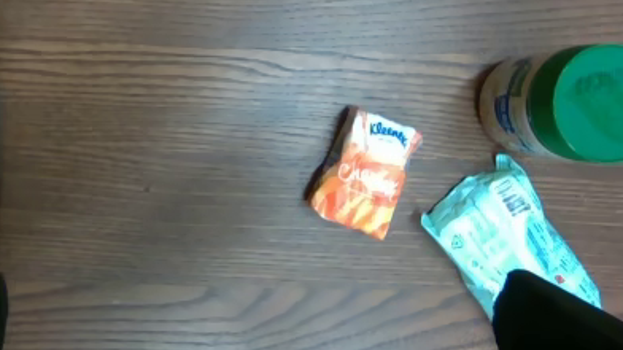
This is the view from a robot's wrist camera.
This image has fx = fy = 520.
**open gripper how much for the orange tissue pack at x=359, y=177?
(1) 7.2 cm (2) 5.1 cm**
2

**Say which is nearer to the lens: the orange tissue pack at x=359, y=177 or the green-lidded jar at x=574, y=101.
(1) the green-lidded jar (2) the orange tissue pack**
1

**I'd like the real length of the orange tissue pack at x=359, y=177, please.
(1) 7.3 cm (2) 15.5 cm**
1

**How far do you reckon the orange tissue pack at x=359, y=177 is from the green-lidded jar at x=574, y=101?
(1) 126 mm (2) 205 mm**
1

